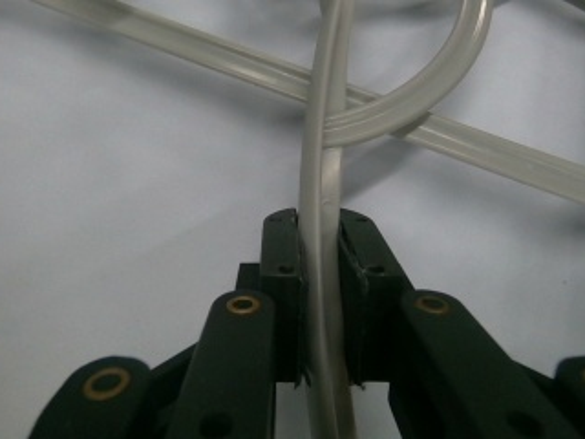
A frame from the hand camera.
How distant is point [167, 304] from point [262, 350] (meters)? Roughly is fine.
=> approximately 0.06 m
How much larger is the depth of point [167, 304] than that of point [357, 341] (meters)? Roughly is fine.
=> approximately 0.03 m
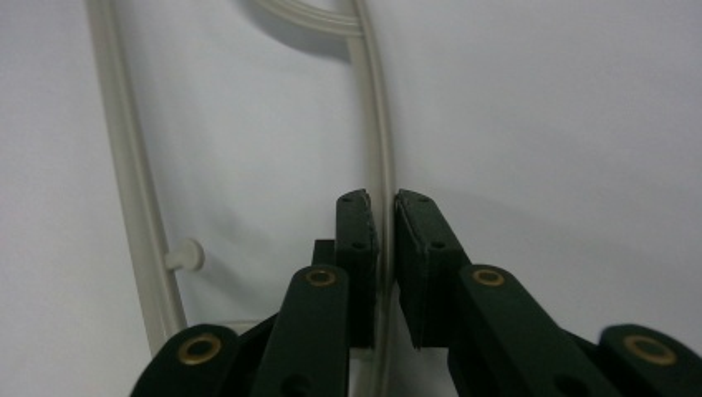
How distant is point [297, 182] from point [429, 161] (meters)? Roughly is fine.
=> approximately 0.05 m
